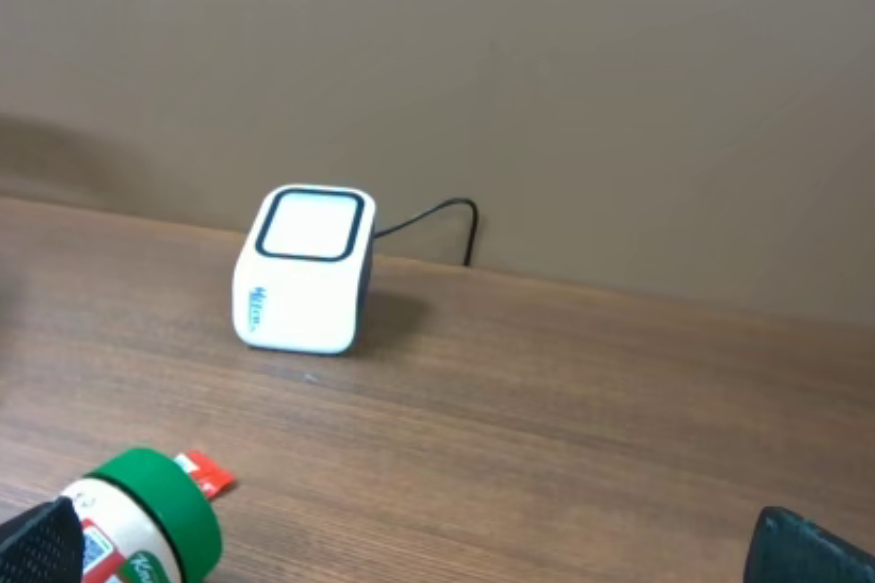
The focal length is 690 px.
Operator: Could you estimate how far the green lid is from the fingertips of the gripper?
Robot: 201 mm
